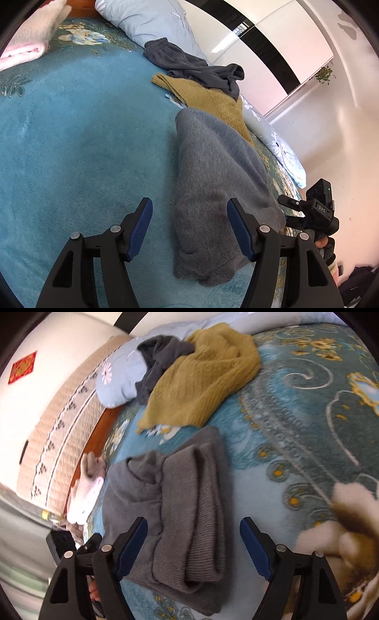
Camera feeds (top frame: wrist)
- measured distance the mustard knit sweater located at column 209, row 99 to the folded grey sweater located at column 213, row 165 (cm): 25.8
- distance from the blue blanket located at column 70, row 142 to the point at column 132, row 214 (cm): 10.2
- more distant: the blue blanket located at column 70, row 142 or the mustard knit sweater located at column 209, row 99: mustard knit sweater
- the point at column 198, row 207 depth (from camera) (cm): 12.3
